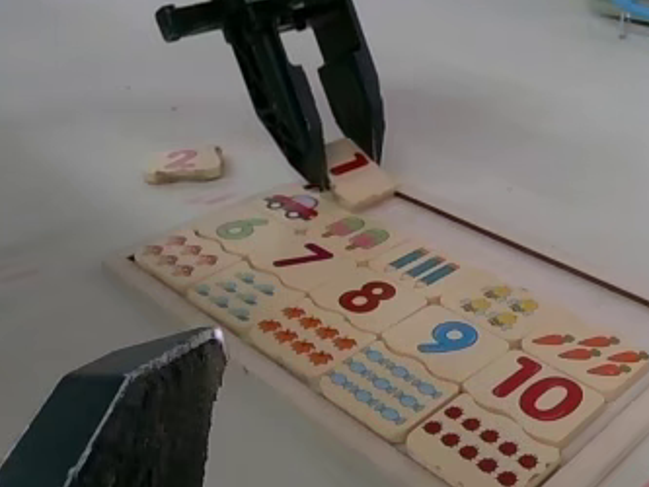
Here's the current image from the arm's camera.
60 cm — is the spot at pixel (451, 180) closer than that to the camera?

Yes

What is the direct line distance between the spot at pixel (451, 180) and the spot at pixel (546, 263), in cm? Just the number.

8.3

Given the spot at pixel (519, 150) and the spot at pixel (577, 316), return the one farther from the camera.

spot at pixel (519, 150)

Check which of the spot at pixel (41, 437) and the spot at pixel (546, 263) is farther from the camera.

spot at pixel (546, 263)

